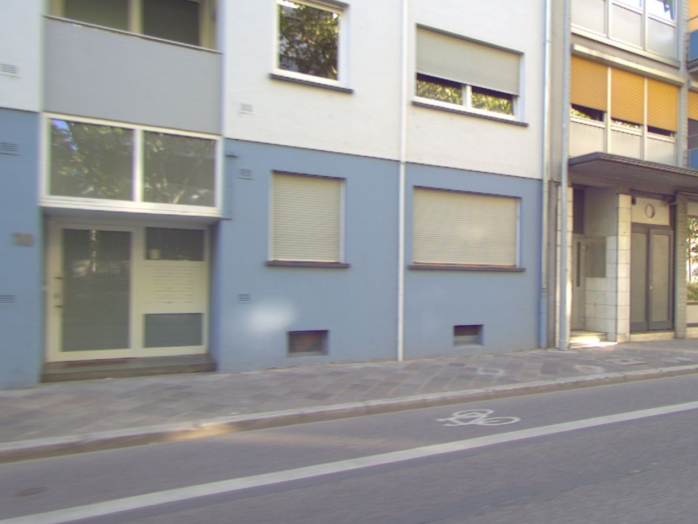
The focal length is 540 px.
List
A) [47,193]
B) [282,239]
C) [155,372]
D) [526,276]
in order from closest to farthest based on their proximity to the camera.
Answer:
[47,193]
[155,372]
[282,239]
[526,276]

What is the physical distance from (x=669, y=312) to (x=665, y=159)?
363 centimetres

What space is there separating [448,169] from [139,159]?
505cm

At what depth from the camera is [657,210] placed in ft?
40.4

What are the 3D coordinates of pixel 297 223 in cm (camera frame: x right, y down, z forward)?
(-79, -59, 886)

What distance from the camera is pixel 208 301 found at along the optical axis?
9.26 meters

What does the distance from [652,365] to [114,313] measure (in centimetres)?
888

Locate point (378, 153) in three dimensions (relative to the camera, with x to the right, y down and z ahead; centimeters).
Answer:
(51, -178, 929)

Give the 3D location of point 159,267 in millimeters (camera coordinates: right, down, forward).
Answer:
(-2975, 88, 9150)

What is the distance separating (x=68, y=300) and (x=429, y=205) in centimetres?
591

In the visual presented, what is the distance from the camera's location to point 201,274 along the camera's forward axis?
30.8 ft

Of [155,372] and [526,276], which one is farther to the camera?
[526,276]

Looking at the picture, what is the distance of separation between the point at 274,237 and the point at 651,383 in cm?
624

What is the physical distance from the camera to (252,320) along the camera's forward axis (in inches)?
334

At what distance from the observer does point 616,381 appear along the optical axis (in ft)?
26.4

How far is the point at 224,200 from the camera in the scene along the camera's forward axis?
27.3 ft

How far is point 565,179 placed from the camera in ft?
36.1

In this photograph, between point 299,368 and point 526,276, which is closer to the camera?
point 299,368

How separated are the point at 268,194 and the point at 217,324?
2048 millimetres

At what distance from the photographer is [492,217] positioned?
10.4 meters

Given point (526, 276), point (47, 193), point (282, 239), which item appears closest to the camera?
point (47, 193)

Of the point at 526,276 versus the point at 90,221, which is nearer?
the point at 90,221

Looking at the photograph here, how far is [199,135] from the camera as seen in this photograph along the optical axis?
8.29 meters
